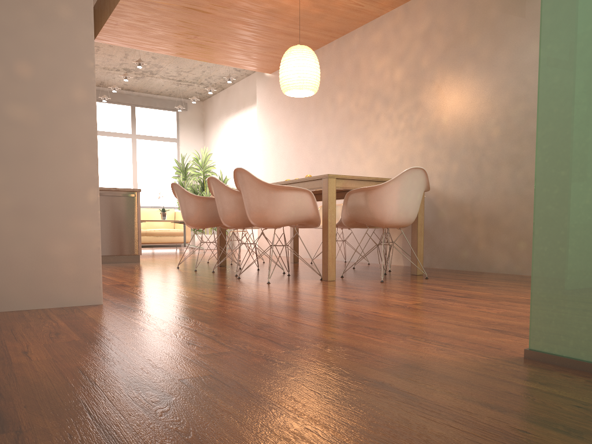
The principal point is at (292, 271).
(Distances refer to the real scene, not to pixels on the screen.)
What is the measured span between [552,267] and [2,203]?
236cm

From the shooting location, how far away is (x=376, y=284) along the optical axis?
3.65 meters

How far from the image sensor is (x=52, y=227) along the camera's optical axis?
255 cm

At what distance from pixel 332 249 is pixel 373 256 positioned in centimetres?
222

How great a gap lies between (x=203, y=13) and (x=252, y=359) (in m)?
5.24

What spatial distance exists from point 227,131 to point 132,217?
17.3ft

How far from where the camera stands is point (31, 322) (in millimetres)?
2174

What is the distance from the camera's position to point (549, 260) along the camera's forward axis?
1.48 metres

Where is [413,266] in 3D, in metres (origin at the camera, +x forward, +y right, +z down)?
(4.44, 1.05, -0.05)

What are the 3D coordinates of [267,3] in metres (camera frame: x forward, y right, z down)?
(5.41, -0.26, -2.85)

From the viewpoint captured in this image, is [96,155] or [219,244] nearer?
[96,155]

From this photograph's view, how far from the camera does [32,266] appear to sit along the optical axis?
2512 mm

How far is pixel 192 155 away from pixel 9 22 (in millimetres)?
9641

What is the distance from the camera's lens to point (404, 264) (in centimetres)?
560

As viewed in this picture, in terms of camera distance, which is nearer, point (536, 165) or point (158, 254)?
point (536, 165)

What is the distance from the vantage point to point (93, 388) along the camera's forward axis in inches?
49.5

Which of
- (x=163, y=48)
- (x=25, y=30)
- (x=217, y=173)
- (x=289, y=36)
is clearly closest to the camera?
(x=25, y=30)

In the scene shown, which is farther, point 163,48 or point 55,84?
point 163,48

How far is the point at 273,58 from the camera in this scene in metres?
7.13

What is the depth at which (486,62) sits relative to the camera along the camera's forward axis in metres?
4.61

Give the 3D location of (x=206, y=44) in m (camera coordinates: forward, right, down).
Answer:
(6.62, -1.11, -2.94)

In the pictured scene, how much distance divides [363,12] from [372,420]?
5620 mm

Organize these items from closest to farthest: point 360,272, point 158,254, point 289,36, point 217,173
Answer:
point 360,272, point 289,36, point 158,254, point 217,173
